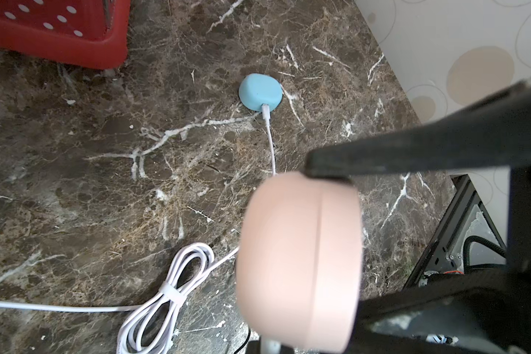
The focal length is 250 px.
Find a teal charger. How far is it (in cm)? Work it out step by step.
Pixel: (260, 88)
Edges: (239, 88), (281, 97)
Size in pixels = √((281 − 239)² + (97 − 88)²) = 43 px
Actual size ≈ 5.8 cm
Distance from the camera = focal length × actual size / size in pixels = 250 × 5.8 / 43 = 33.7 cm
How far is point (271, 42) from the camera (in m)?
0.383
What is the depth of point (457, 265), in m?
0.505
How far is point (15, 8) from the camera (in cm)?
19.6
